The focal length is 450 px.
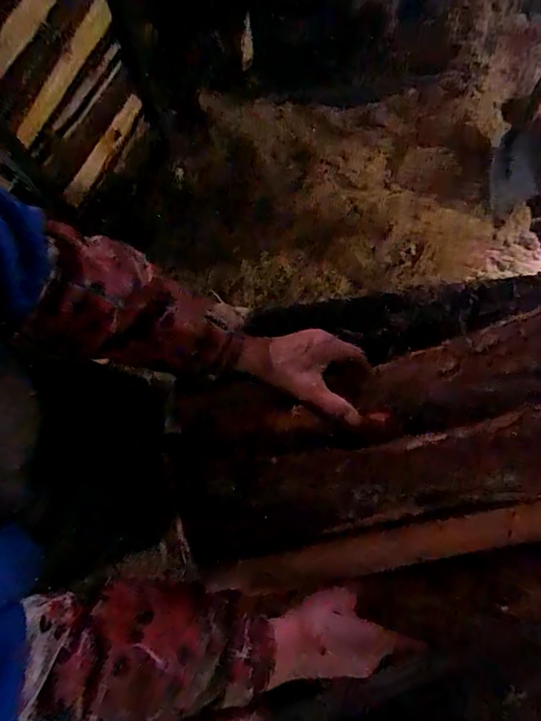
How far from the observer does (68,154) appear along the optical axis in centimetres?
116.2

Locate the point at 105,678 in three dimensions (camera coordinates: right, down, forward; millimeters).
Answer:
(-123, 237, 332)

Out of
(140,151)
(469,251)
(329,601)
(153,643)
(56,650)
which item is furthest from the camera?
(469,251)

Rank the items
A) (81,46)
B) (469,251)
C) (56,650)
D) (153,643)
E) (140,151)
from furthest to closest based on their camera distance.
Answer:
(469,251) > (140,151) > (81,46) > (153,643) > (56,650)

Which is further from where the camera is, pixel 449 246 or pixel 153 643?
pixel 449 246

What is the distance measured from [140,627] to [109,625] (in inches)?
0.98

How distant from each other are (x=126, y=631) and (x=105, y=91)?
1.127m

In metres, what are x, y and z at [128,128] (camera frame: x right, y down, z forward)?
(-0.351, -0.576, 1.135)

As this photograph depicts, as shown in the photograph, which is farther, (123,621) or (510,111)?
(510,111)

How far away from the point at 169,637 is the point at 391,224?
1.349 meters

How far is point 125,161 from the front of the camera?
119.5cm

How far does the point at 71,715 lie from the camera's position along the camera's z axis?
1.019 feet

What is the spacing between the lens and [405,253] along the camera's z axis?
1390 mm

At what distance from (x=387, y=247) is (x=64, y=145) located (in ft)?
3.195

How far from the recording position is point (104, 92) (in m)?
1.066

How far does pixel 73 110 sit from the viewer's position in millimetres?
1081

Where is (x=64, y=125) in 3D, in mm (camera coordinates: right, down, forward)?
(-496, -568, 1104)

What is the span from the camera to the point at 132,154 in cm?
118.4

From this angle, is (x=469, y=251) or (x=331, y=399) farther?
(x=469, y=251)

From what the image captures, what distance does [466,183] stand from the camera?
54.68 inches

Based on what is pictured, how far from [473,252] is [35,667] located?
1.476 metres

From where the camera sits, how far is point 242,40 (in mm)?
927

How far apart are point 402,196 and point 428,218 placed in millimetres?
121
